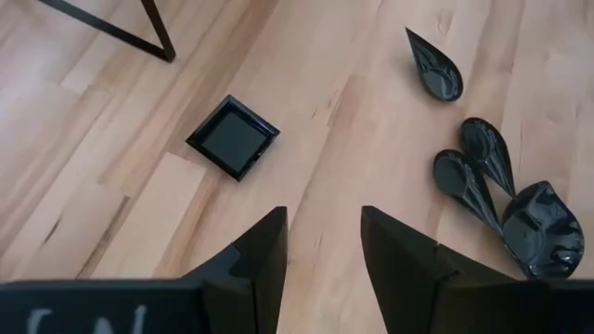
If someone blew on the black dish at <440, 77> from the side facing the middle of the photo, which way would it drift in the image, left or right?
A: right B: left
A
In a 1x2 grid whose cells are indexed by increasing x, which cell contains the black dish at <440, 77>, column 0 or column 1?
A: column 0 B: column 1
B
